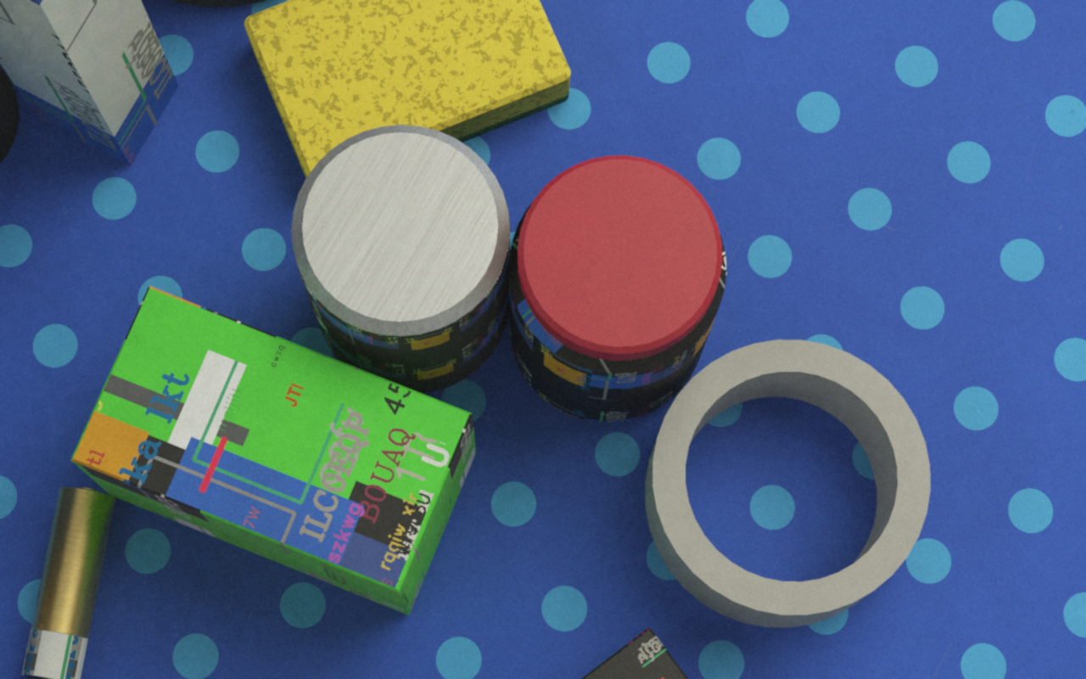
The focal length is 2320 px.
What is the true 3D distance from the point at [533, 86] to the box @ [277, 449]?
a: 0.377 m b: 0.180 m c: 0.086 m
b
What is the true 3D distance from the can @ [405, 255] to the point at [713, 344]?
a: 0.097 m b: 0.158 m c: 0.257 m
b
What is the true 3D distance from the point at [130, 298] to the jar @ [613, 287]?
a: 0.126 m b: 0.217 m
b
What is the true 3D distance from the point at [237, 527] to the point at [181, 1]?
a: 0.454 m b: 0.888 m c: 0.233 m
c
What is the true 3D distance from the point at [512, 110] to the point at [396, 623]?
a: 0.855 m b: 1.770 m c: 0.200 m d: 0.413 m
c
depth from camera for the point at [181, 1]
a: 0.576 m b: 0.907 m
b
